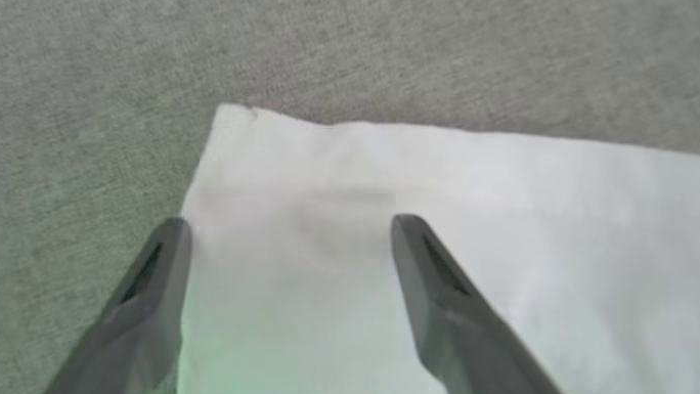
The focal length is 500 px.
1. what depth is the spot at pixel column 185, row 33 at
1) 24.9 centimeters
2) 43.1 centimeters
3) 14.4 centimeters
3
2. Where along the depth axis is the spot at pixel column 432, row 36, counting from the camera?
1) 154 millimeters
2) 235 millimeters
1
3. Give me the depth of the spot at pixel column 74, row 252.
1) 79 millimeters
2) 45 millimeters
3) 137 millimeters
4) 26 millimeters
3
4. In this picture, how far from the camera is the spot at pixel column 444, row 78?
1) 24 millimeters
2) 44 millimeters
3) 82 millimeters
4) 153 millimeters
4
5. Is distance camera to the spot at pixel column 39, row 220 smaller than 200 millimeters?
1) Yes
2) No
1
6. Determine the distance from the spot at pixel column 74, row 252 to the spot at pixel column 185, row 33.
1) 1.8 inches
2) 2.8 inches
2
